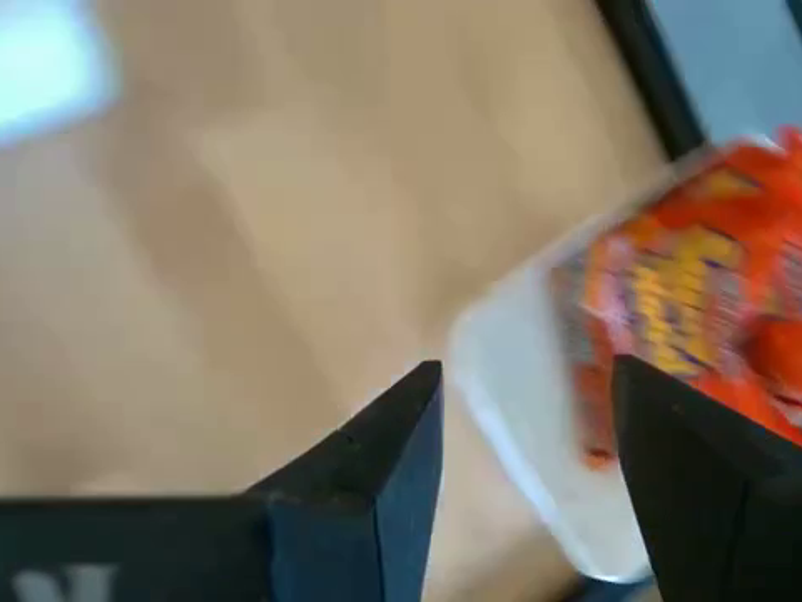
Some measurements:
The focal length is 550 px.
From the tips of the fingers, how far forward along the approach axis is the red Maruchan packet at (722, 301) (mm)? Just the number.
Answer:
126
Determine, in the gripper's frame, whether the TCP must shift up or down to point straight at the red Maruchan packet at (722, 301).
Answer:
down
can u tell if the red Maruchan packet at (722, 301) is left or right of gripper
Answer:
right
